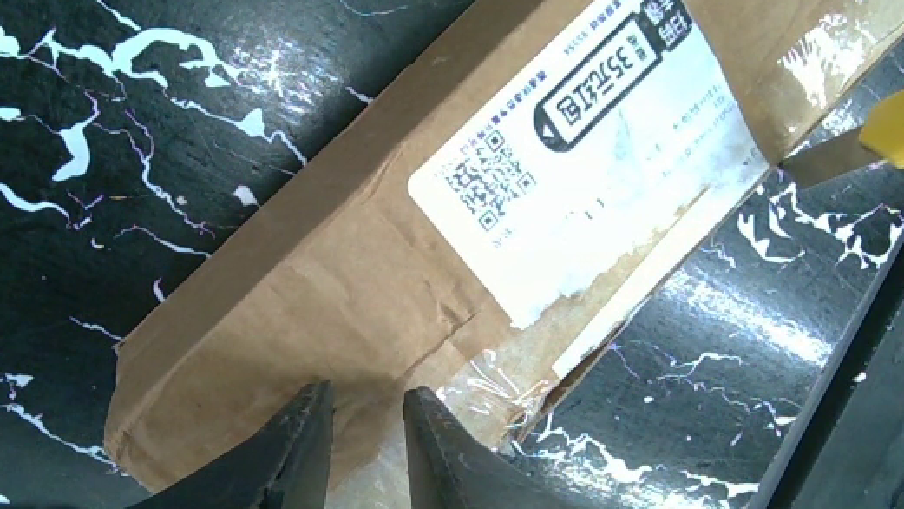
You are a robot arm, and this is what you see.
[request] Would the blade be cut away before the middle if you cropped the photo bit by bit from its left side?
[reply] no
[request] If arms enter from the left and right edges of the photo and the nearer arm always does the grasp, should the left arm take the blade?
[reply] no
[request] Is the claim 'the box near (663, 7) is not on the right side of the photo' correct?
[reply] no
